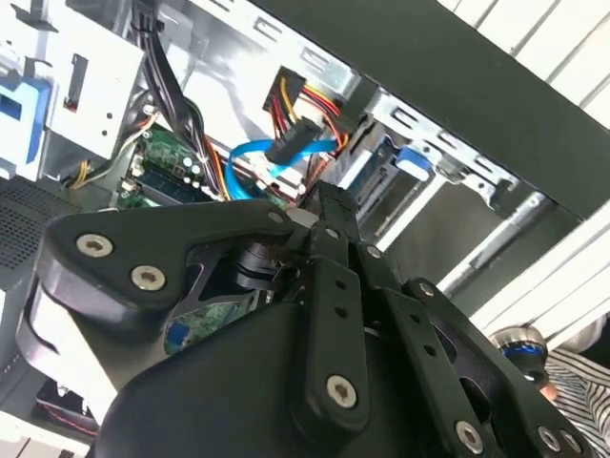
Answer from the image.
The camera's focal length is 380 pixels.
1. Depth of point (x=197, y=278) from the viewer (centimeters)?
9.6cm.
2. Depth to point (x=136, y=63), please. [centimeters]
17.0cm.
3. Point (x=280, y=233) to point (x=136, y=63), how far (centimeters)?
11.8cm.
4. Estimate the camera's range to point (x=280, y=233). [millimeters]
110mm.
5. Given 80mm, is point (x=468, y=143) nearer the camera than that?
Nope.
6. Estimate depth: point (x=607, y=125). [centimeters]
32.8cm.
